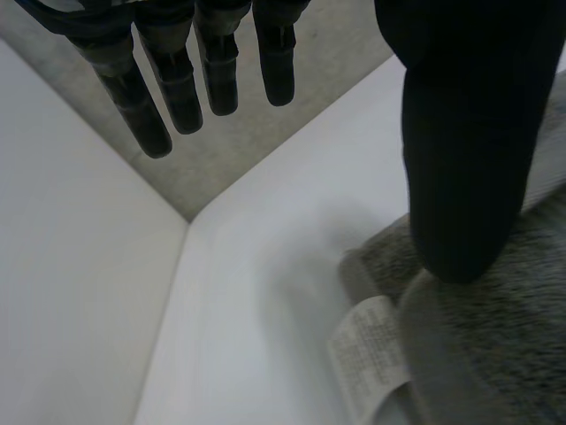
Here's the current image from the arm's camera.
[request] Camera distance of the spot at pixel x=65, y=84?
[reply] ~20.2 inches
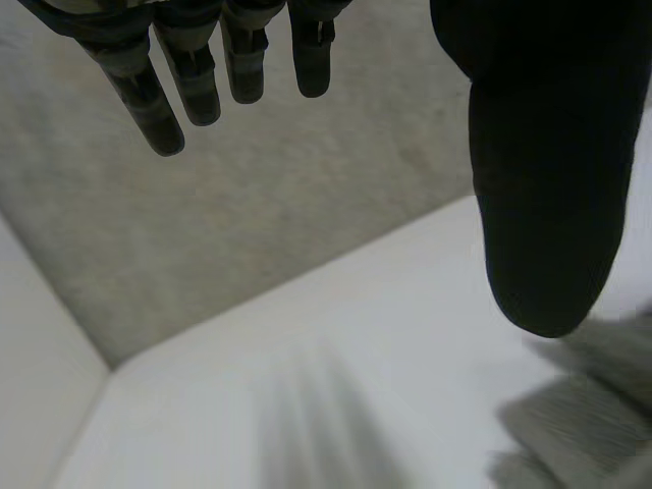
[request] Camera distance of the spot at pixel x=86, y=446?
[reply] ~18.2 inches
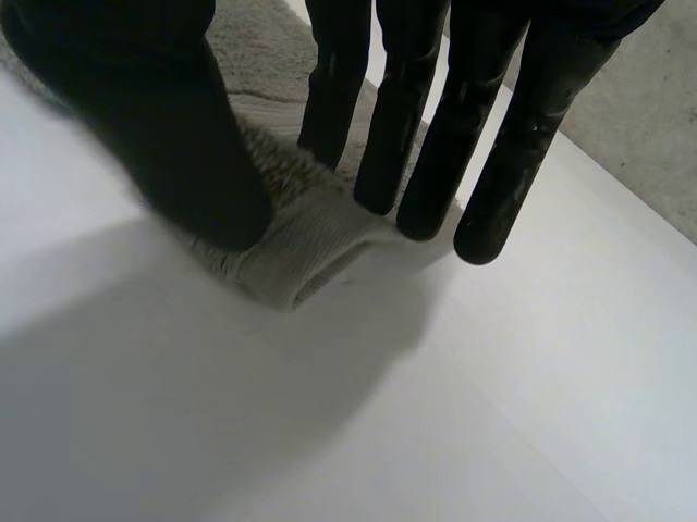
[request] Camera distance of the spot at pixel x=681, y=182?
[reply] ~21.3 inches
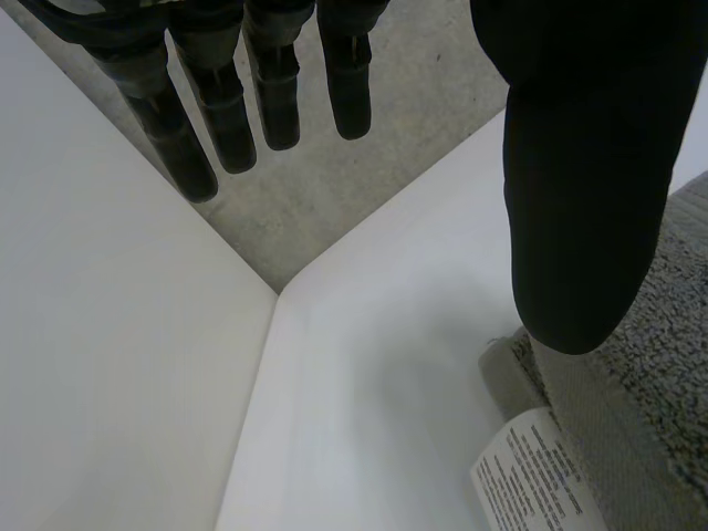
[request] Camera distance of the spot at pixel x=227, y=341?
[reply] ~16.7 inches
